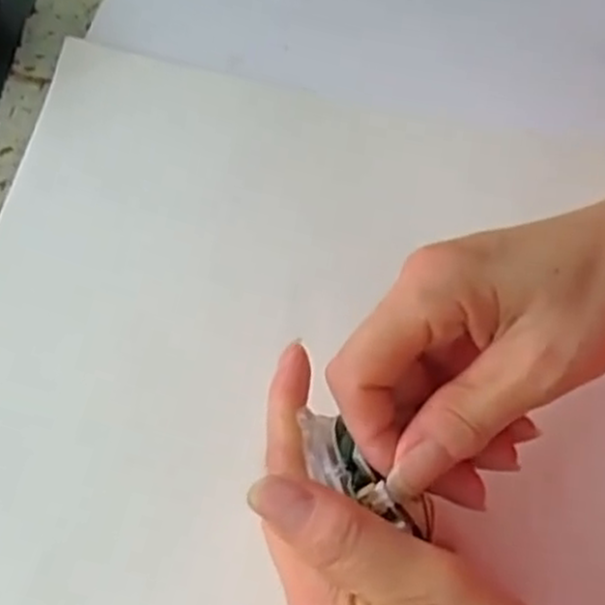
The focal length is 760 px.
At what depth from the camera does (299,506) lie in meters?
0.23

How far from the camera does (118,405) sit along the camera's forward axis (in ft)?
1.11

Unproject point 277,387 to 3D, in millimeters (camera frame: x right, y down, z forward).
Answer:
(-8, 28, 265)

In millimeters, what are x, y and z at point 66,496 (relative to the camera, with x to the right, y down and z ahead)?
(-96, 77, 321)

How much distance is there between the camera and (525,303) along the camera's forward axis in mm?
232

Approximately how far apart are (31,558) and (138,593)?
44 mm

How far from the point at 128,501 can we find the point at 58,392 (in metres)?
0.05

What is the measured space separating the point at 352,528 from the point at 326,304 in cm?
14.6

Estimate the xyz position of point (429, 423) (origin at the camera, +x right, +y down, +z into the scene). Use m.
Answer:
(0.040, 0.037, 0.239)

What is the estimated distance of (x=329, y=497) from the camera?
22.9 cm

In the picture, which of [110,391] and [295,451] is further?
[110,391]

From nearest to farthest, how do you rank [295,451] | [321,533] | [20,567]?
[321,533], [295,451], [20,567]

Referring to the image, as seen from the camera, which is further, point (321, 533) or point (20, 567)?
point (20, 567)

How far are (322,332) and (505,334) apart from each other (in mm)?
128

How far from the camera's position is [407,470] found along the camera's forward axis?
0.24 m

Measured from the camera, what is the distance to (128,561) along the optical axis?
1.047ft

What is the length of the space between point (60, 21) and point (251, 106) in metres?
0.11

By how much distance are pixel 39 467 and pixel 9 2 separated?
0.780 ft

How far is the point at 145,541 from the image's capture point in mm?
324

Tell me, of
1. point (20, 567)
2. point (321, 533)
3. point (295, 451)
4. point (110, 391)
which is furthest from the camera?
point (110, 391)

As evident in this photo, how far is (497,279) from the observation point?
0.763ft

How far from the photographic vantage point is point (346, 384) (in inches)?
9.43
